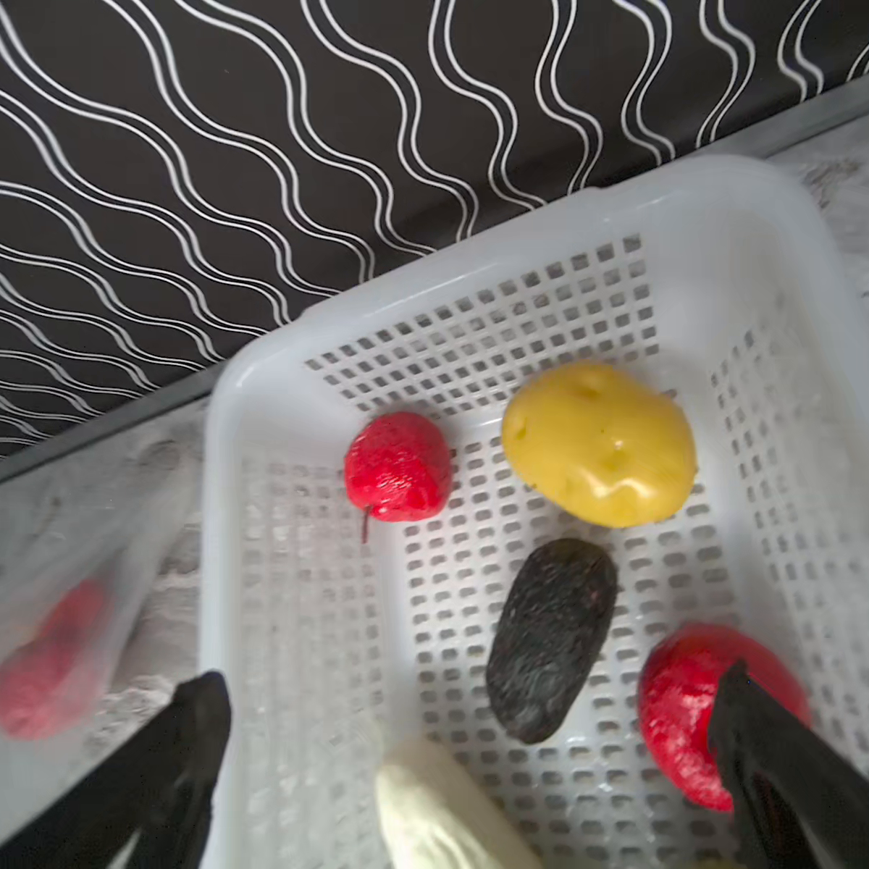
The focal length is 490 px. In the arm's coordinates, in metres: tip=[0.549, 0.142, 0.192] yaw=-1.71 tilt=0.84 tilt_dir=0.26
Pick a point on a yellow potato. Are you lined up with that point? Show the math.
Yellow potato: at (599, 444)
Where the gripper would land, going straight down: (582, 633)
Gap right in the picture ≈ 0.013 m
Gap up in the picture ≈ 0.073 m
Picture right, in the arm's axes = (cos(yaw), sin(yaw)) = (cos(-1.71), sin(-1.71)) = (-0.139, -0.990)
Picture up, in the arm's axes = (-sin(yaw), cos(yaw)) = (0.990, -0.139)
Move = gap right · picture right + gap up · picture up = 0.013 · (-0.139, -0.990) + 0.073 · (0.990, -0.139) = (0.070, -0.023) m
Target = tip + move = (0.549, 0.142) + (0.070, -0.023) = (0.619, 0.119) m
Distance to move = √(0.070² + (-0.023)²) = 0.074 m
Lined up (within 0.02 m)? 0.074 ≥ 0.02, so no
